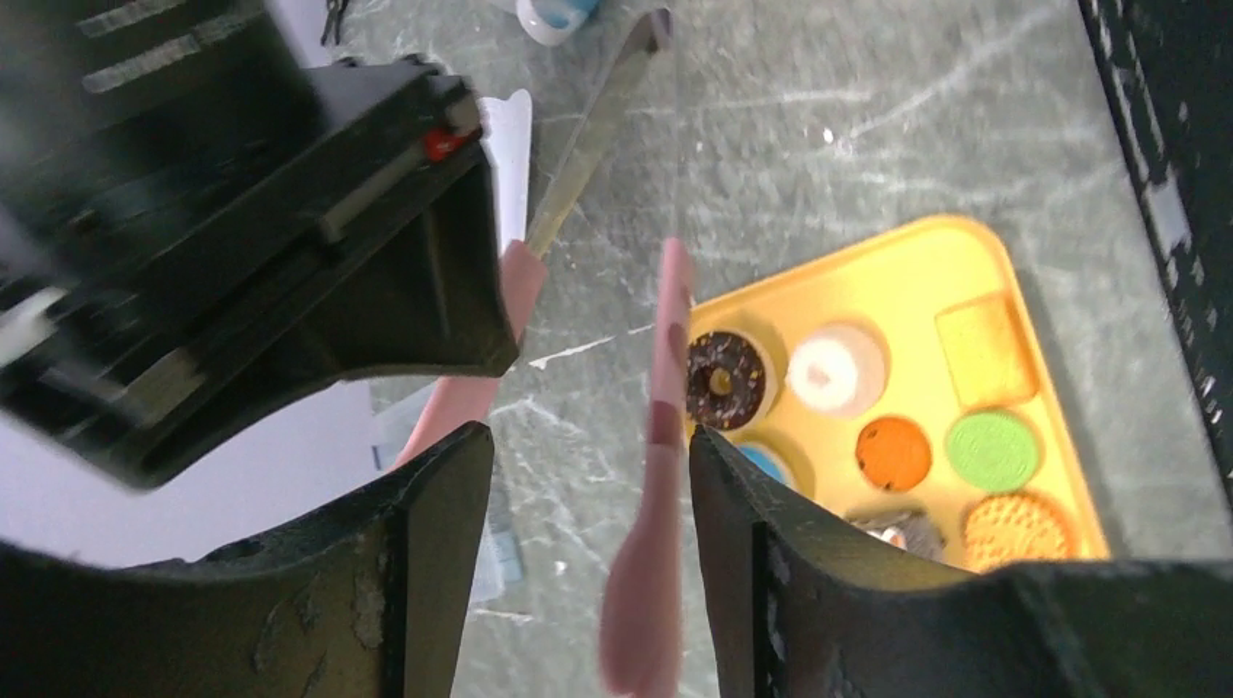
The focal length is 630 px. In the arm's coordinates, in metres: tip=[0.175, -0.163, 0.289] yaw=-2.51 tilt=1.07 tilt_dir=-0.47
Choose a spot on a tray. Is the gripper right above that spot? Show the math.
Tray: at (918, 287)
Where the gripper would land: (910, 389)
Error right in the picture ~ 0.005 m
Error up in the picture ~ 0.059 m
Picture right, in the arm's axes = (cos(yaw), sin(yaw)) = (cos(-2.51), sin(-2.51)) = (-0.807, -0.590)
Picture up, in the arm's axes = (-sin(yaw), cos(yaw)) = (0.590, -0.807)
Move = error right * picture right + error up * picture up = 0.005 * (-0.807, -0.590) + 0.059 * (0.590, -0.807) = (0.031, -0.051) m
Target = tip + move = (0.175, -0.163) + (0.031, -0.051) = (0.206, -0.214) m
Distance to move = sqrt(0.031**2 + (-0.051)**2) = 0.060 m
Lined up (within 0.02 m)? 0.060 >= 0.02, so no
